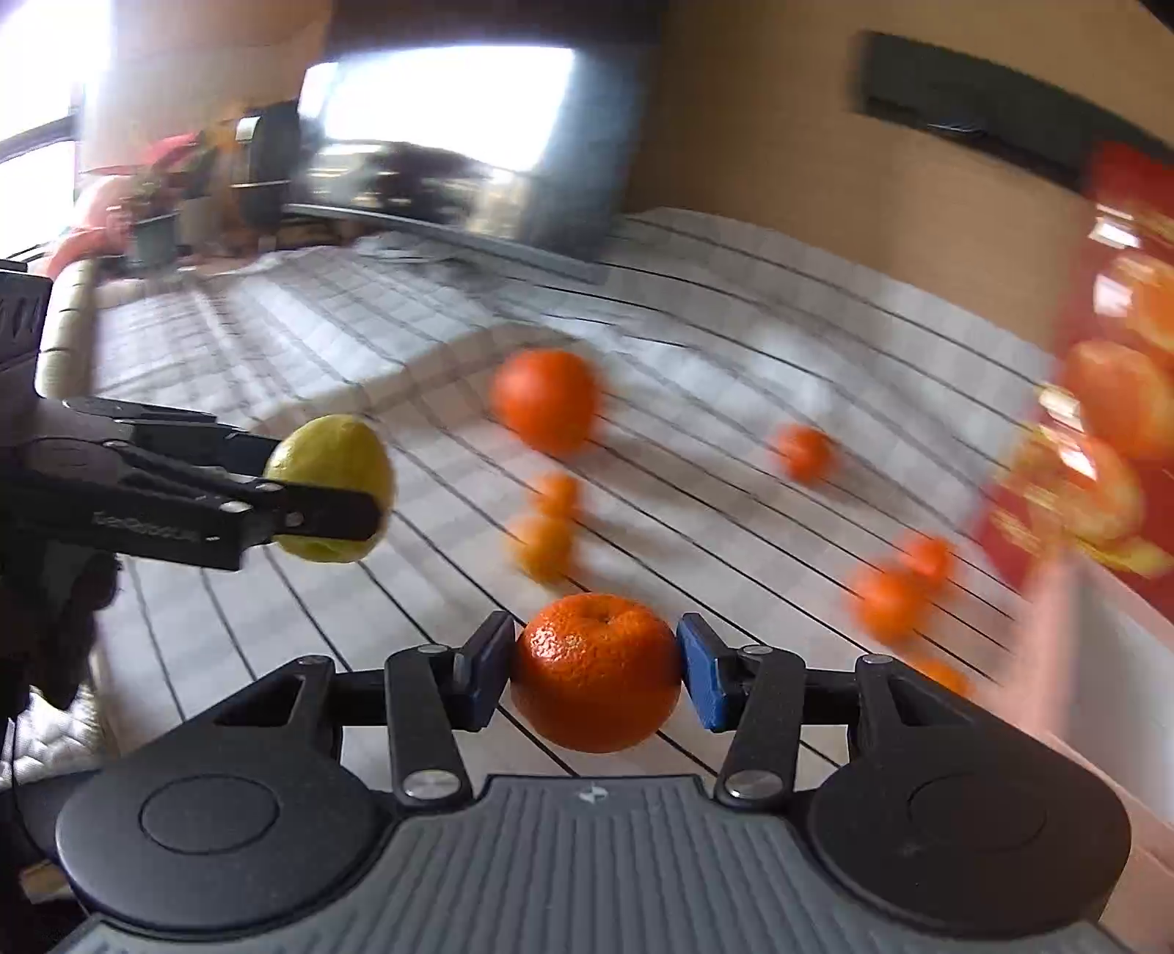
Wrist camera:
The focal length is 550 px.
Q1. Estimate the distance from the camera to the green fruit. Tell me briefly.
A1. Estimated at 0.180m.

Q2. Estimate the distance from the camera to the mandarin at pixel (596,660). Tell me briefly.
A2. Estimated at 0.111m.

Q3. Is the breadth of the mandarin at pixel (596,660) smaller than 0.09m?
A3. yep

